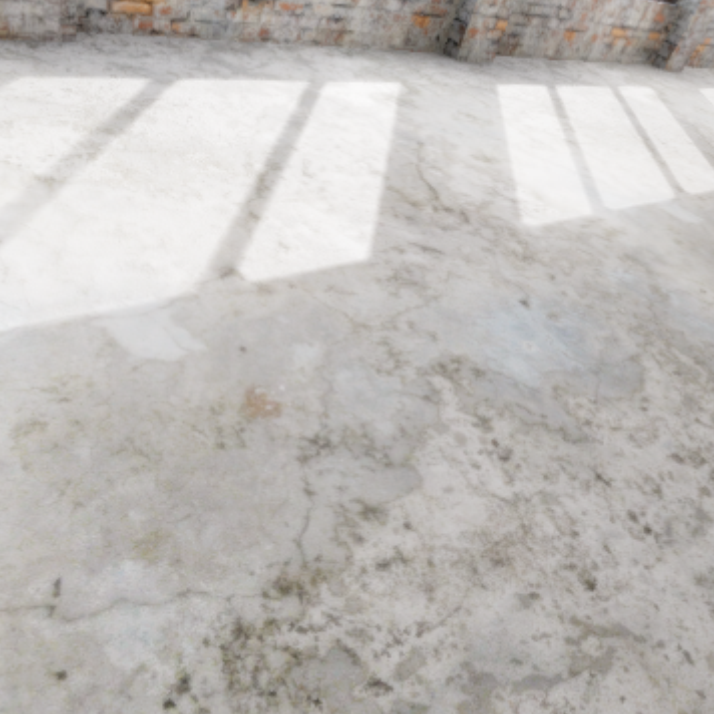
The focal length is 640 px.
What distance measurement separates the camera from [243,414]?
226 cm

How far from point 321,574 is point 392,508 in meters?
0.39

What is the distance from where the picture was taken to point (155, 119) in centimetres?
403

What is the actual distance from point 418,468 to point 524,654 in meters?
0.74

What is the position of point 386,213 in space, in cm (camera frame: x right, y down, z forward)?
(16, -78, 390)

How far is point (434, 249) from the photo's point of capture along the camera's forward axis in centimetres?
370

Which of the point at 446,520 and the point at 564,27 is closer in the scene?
the point at 446,520

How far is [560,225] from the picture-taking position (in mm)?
4490

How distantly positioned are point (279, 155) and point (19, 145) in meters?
1.44

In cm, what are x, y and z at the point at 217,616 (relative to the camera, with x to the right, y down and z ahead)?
(-38, 70, 162)

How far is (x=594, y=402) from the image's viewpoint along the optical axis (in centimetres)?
295

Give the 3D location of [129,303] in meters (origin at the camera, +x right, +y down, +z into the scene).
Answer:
(-0.91, -0.19, 2.58)

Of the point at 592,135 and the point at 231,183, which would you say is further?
the point at 592,135

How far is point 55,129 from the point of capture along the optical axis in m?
3.58

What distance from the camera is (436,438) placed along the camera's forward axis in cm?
245

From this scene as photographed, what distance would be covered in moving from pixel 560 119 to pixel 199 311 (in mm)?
5021

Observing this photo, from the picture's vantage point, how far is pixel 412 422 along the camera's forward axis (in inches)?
97.9

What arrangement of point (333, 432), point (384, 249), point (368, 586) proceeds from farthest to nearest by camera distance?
point (384, 249), point (333, 432), point (368, 586)

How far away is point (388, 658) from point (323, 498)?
574mm

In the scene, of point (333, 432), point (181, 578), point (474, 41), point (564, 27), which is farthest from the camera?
point (564, 27)

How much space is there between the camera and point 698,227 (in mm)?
5235

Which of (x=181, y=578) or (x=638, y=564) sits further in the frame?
(x=638, y=564)

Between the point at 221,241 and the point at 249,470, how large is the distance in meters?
1.44
